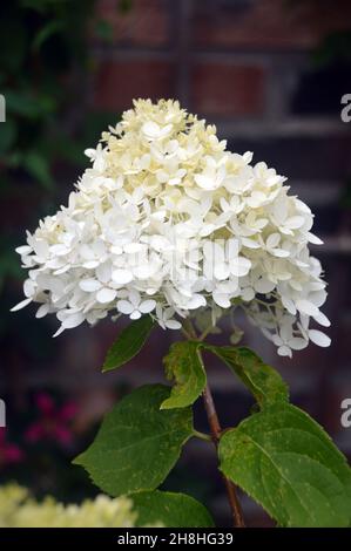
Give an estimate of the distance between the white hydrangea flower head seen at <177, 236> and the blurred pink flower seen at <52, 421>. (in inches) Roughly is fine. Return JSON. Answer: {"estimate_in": 24}
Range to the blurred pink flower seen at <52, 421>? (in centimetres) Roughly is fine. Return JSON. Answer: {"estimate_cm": 143}
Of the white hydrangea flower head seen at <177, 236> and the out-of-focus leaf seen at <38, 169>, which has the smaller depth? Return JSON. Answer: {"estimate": "white hydrangea flower head"}
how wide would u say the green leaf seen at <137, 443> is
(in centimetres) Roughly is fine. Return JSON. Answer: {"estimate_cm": 5}
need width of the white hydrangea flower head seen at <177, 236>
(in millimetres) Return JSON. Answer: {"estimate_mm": 173}
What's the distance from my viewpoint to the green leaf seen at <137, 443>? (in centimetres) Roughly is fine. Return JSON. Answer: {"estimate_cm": 90}
